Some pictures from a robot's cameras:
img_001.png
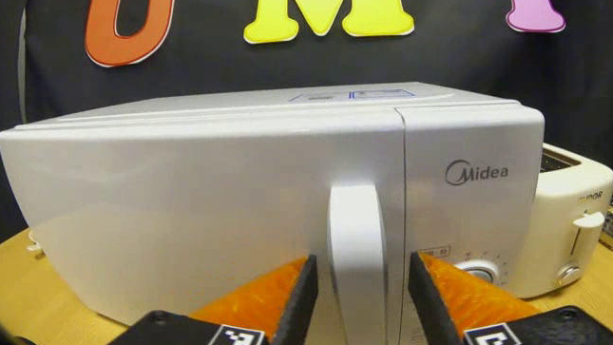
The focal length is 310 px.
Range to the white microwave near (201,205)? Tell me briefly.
Estimated at 5.3 inches.
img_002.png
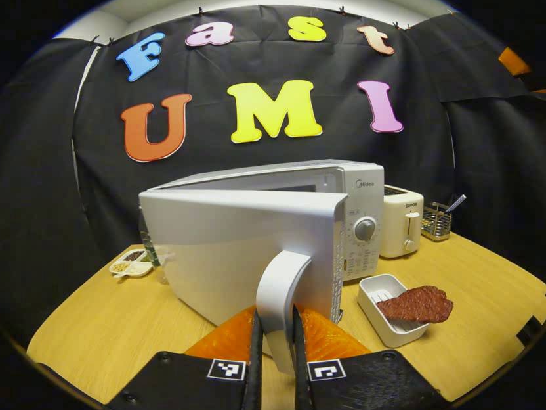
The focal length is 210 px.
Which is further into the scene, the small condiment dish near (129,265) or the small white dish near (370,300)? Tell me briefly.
The more distant is the small condiment dish.
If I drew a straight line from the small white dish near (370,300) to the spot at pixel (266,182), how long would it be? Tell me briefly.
The distance is about 9.8 inches.
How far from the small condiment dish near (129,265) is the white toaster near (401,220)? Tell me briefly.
Around 27.2 inches, point to point.
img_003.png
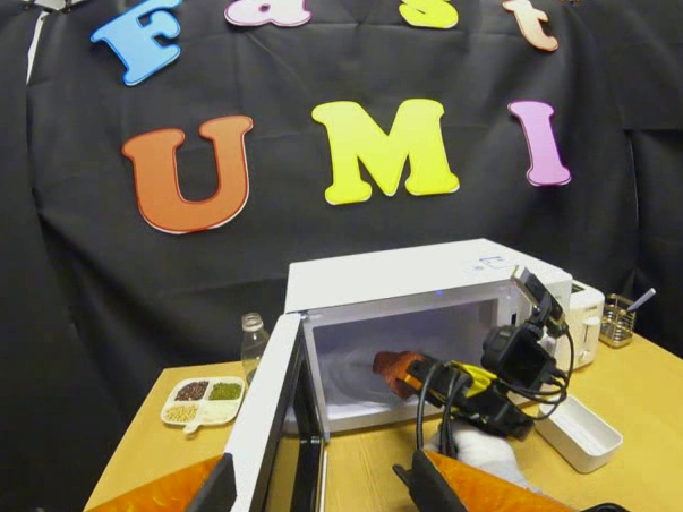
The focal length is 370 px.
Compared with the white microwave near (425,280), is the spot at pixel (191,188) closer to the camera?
no
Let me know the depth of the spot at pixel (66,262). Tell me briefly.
Roughly 26.0 inches from the viewpoint.
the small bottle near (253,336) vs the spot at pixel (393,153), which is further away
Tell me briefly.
The spot at pixel (393,153) lies farther out.
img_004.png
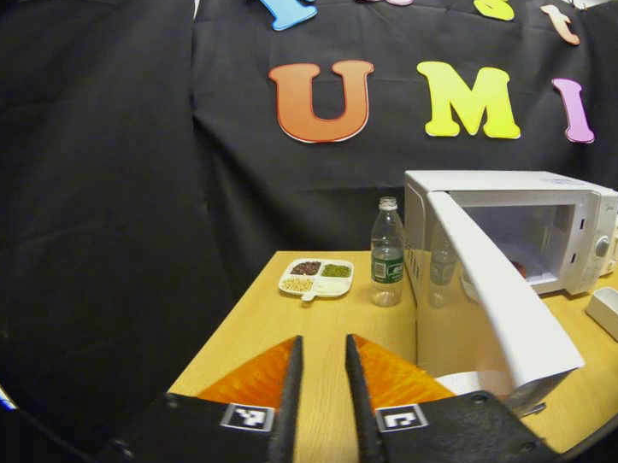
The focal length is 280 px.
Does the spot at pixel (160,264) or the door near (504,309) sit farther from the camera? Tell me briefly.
The spot at pixel (160,264) sits farther back.
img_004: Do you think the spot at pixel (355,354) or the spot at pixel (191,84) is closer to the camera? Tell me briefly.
Should be the spot at pixel (355,354).
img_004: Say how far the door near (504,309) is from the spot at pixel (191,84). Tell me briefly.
Straight line: 35.6 inches.
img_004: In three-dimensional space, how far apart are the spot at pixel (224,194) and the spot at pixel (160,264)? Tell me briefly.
11.4 inches
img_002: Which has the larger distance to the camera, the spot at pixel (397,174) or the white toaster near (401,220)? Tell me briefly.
It's the spot at pixel (397,174).
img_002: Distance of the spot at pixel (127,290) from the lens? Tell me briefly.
14.3 inches from the camera.
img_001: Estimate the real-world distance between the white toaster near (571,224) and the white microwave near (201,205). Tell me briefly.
That's roughly 10.6 inches.
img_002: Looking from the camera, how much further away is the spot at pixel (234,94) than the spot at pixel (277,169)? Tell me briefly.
It's 14.7 inches deeper.
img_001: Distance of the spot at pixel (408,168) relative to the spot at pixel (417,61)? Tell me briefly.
Somewhere around 19.0 inches.
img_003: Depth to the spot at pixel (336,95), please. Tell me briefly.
Somewhere near 31.3 inches.
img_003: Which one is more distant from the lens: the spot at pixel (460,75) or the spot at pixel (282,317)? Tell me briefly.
My answer is the spot at pixel (460,75).
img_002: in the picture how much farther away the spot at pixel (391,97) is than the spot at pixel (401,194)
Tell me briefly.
11.1 inches.
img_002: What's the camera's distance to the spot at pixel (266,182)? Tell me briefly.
11.9 inches or so.
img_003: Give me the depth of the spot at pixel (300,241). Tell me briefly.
Close to 31.9 inches.
